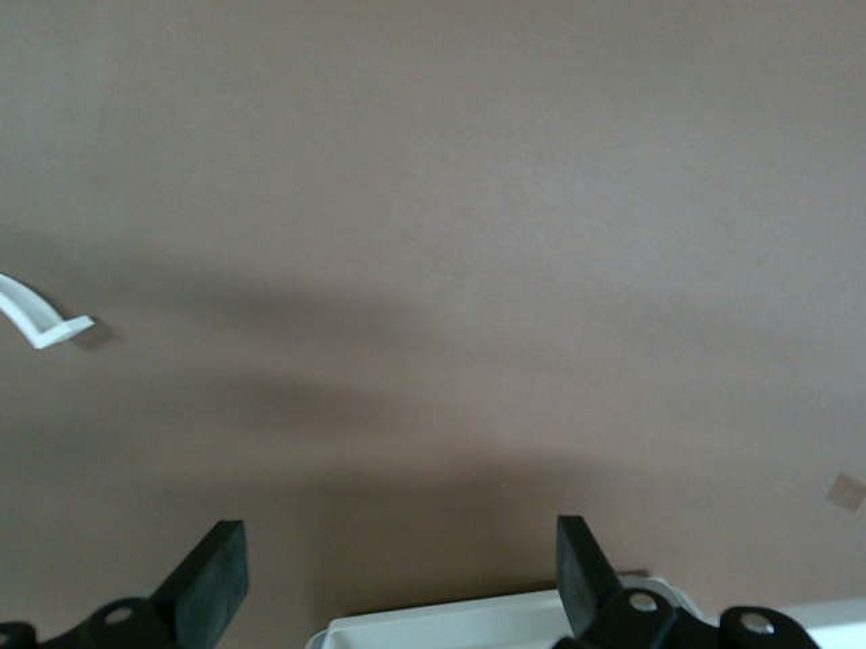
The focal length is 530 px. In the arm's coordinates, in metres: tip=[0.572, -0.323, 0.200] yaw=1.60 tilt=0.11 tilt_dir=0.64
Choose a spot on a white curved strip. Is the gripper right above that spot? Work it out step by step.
White curved strip: pixel (31, 314)
Spot straight below the gripper: (404, 369)
Offset right in the image ≈ -0.236 m
Offset up in the image ≈ 0.048 m
Image right, in the arm's axes = (cos(yaw), sin(yaw)) = (cos(1.60), sin(1.60)) = (-0.029, 1.000)
Image up, in the arm's axes = (-sin(yaw), cos(yaw)) = (-1.000, -0.029)
Move = offset right × image right + offset up × image up = -0.236 × (-0.029, 1.000) + 0.048 × (-1.000, -0.029) = (-0.041, -0.237) m
New position = tip + move = (0.572, -0.323) + (-0.041, -0.237) = (0.531, -0.560) m
Length of the move = √((-0.041)² + (-0.237)²) = 0.241 m
Lined up (within 0.02 m)? 0.241 ≥ 0.02, so no
